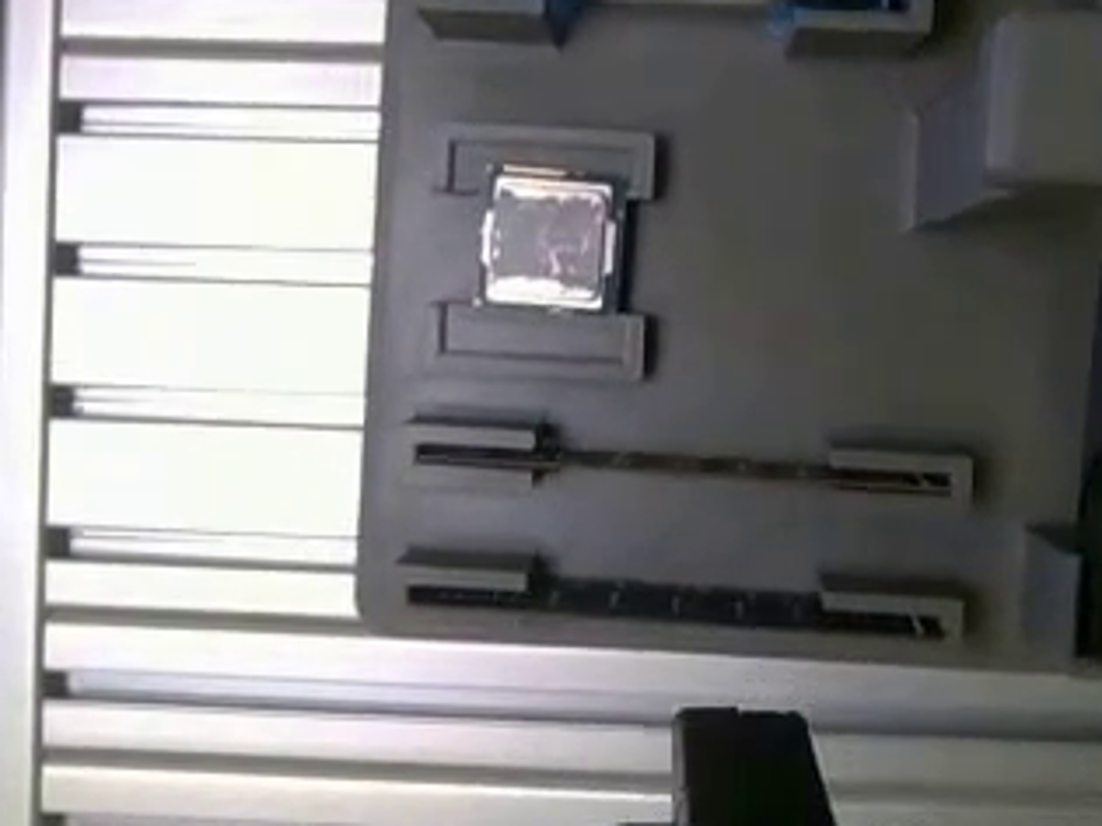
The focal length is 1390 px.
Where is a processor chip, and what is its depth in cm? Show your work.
Location: (547, 225)
Edges: (485, 235), (617, 246)
Size in pixels = sqrt((617 - 485)^2 + (246 - 235)^2) = 132 px
Actual size ≈ 3.4 cm
Distance from the camera = focal length * actual size / size in pixels = 1390 * 3.4 / 132 = 35.8 cm
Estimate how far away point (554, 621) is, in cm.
36.6
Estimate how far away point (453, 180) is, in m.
0.362
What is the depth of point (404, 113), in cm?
36.8
